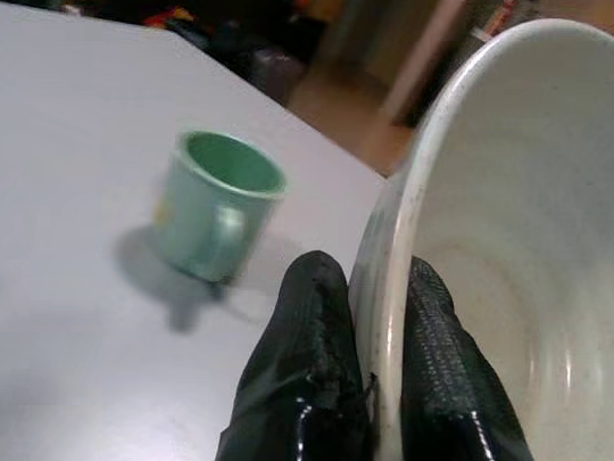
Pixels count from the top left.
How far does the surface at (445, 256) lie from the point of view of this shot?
142 millimeters.
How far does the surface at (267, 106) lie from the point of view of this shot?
767 millimeters.
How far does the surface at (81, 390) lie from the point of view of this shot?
235 millimeters.
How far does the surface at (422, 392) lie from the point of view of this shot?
58 millimeters.
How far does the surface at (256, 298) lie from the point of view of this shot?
347 millimeters.
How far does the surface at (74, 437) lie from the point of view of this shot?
216 millimeters.
